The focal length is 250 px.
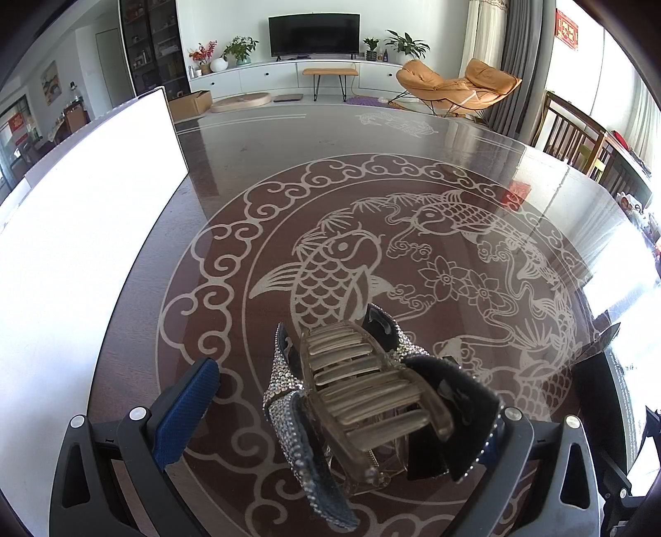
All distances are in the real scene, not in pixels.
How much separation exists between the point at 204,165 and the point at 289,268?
0.185m

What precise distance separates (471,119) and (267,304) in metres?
2.815

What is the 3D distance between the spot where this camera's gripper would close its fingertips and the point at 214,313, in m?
0.065

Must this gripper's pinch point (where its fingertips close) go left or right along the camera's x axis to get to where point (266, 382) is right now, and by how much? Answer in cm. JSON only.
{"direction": "left", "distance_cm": 2.7}

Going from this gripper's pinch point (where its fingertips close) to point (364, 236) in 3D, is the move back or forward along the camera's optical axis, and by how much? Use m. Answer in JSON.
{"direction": "forward", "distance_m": 0.036}

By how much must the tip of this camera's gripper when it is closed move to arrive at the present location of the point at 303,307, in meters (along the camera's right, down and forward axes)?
(-0.011, -0.023, 0.007)

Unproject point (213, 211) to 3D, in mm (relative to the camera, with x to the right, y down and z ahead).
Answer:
(-89, -61, 187)

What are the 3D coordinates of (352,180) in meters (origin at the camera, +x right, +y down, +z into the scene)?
(0.025, -0.092, 0.207)

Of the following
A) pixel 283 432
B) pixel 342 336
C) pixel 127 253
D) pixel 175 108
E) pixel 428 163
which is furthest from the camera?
pixel 175 108

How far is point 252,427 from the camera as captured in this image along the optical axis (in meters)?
0.102

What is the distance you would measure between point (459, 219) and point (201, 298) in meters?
0.198

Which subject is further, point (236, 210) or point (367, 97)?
point (367, 97)

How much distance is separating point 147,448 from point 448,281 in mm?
168

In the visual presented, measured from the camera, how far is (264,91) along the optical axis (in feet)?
6.520

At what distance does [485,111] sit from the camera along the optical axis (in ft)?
5.713

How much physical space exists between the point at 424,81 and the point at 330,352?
1987 millimetres

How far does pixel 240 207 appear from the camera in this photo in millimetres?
188

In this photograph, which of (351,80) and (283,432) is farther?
(351,80)

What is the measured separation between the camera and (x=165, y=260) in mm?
159

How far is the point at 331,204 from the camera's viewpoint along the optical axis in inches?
7.36

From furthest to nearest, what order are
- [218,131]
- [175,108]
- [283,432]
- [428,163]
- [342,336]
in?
1. [175,108]
2. [218,131]
3. [428,163]
4. [342,336]
5. [283,432]

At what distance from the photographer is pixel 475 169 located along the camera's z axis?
0.768 feet

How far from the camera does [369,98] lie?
6.163 ft

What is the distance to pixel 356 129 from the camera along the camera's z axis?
11.05 inches

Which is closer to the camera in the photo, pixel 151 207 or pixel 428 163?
pixel 151 207

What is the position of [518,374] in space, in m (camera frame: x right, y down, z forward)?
(0.113, 0.051, 0.109)

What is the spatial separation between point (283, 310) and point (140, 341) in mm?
94
